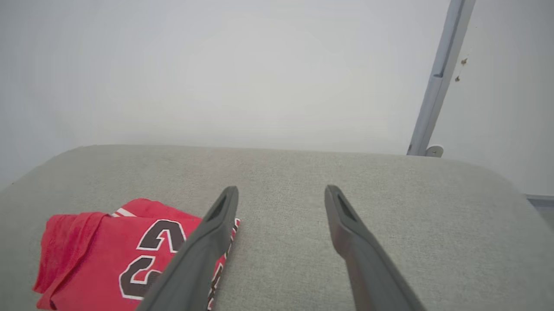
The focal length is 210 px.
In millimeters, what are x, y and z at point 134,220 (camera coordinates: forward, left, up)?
(261, 176, -81)

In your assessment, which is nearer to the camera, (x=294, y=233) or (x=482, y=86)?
(x=294, y=233)

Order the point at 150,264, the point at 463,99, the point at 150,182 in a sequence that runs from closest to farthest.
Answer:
the point at 150,264 → the point at 150,182 → the point at 463,99

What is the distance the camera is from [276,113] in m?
0.580

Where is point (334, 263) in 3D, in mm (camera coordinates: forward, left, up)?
(239, -64, -121)

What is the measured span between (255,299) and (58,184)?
49.7 centimetres

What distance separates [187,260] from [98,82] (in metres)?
0.788

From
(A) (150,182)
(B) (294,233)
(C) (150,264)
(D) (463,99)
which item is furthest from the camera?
(D) (463,99)

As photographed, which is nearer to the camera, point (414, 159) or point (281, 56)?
point (414, 159)

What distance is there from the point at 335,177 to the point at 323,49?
28.9cm

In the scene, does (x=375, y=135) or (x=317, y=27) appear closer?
(x=317, y=27)

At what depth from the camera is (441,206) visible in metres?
0.292

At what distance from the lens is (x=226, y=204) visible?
0.297 ft

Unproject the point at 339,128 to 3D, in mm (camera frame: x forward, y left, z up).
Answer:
(573, -165, 71)

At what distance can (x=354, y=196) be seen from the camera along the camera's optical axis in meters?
0.316

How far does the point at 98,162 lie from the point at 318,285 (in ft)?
1.772

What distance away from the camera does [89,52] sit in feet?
1.838

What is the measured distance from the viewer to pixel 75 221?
0.844 ft

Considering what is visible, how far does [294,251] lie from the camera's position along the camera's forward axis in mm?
254

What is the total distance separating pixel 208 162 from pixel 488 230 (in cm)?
44.2

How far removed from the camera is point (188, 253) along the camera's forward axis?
0.220 feet

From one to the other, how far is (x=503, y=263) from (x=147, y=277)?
1.222ft

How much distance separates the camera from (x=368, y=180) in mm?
346
